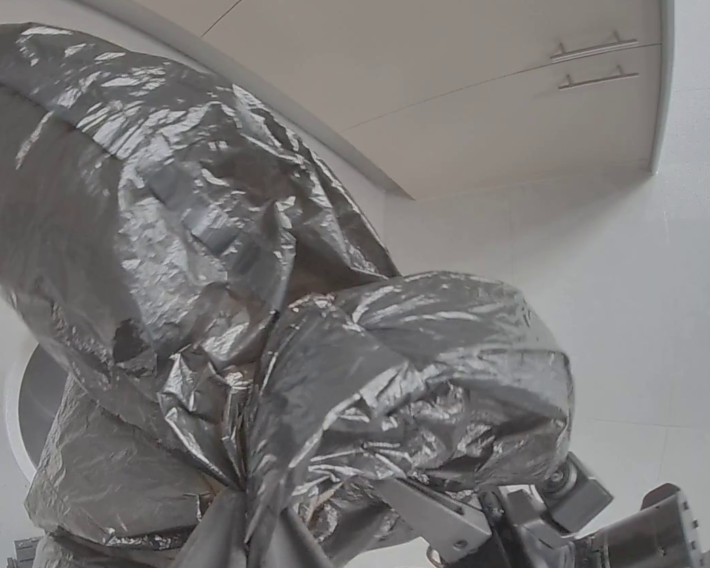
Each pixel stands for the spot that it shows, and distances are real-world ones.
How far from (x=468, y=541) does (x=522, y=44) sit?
26.01 inches

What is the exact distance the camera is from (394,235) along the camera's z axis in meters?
1.16

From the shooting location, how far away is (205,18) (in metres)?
0.45

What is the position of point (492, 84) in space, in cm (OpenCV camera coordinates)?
(26.8, -36.0, 61.5)

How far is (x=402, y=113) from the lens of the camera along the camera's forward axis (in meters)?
0.72

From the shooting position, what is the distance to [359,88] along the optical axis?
25.59 inches

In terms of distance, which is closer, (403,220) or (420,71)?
(420,71)

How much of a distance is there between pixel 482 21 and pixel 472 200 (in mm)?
585

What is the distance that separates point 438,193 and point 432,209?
0.05 metres

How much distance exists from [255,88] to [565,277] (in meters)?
0.85

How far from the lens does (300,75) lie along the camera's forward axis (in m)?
0.61

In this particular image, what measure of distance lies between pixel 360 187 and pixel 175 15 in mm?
718

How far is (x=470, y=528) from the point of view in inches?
5.76

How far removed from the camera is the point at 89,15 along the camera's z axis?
1.359 feet

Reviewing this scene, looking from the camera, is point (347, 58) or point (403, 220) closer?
point (347, 58)

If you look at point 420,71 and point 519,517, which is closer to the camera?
point 519,517

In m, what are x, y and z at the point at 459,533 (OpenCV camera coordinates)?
(0.057, 0.115, 0.148)

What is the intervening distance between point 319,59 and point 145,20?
12.96 inches

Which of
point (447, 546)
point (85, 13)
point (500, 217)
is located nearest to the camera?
point (447, 546)

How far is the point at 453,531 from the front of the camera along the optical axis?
148 millimetres

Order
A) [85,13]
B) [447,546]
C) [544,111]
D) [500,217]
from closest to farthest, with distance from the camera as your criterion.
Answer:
[447,546], [85,13], [544,111], [500,217]

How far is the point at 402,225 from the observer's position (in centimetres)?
114.5

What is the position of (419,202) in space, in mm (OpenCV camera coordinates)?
(206, -254, 1129)
